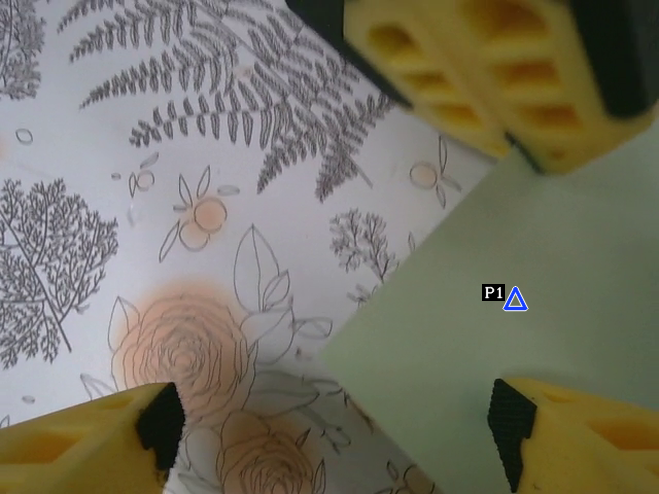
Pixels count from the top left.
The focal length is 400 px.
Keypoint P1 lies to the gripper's right.
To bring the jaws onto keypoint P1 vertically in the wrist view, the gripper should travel 1.0 centimeters up.
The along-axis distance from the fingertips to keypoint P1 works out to 2.7 centimeters.
